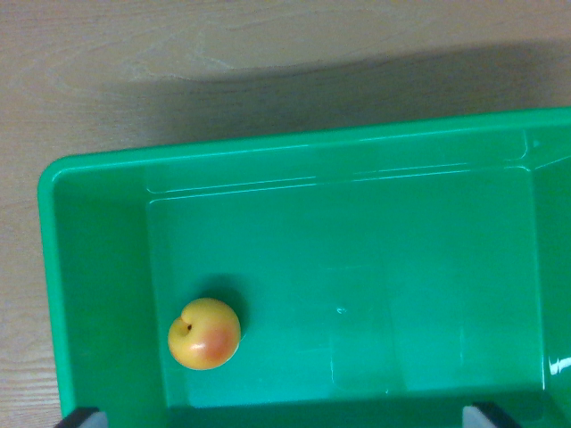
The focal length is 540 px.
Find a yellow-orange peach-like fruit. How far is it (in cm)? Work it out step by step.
Position in the image: (204, 333)
Endpoints: (178, 362), (231, 309)
Size in the image = sqrt((231 - 178)^2 + (362 - 309)^2) = 75 px
Real size: about 6.1 cm
Depth = focal length * real size / size in the image = 540 * 6.1 / 75 = 43.9 cm
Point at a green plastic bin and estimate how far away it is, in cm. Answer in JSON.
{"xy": [99, 267], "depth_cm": 42.6}
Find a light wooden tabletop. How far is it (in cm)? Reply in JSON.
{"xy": [178, 53], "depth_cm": 49.3}
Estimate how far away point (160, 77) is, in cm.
49.6
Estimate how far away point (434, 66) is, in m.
0.476
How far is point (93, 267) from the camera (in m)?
0.418
